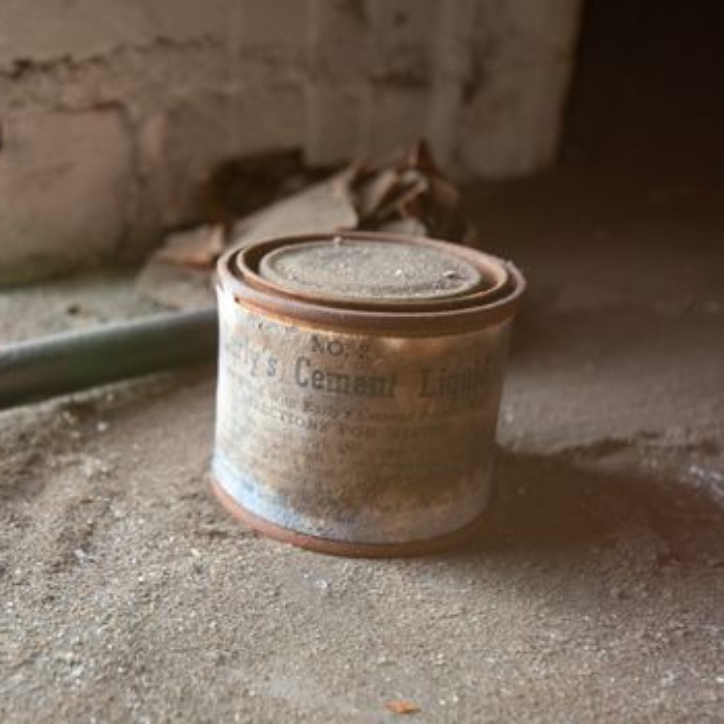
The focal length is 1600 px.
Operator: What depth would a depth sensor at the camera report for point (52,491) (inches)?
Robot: 19.1 in.
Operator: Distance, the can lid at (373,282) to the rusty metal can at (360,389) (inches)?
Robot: 1.4 in.
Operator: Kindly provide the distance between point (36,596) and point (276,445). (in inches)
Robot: 3.2 in.
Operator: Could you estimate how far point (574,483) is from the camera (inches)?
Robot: 19.8 in.
